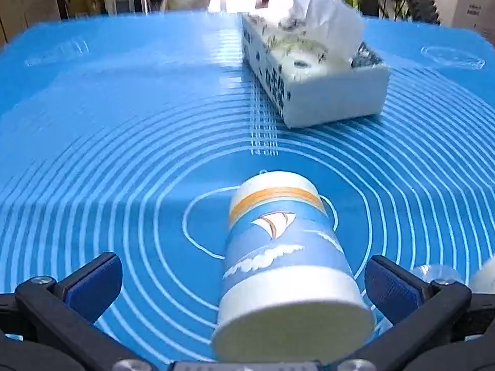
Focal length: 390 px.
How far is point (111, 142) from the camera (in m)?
0.29
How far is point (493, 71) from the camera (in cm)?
39.3
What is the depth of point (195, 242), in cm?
22.8
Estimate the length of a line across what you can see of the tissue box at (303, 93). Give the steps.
True size ~ 6.8 cm
Edges: (295, 127), (316, 45)
Size in the image = sqrt((316 - 295)**2 + (127 - 45)**2) = 85 px
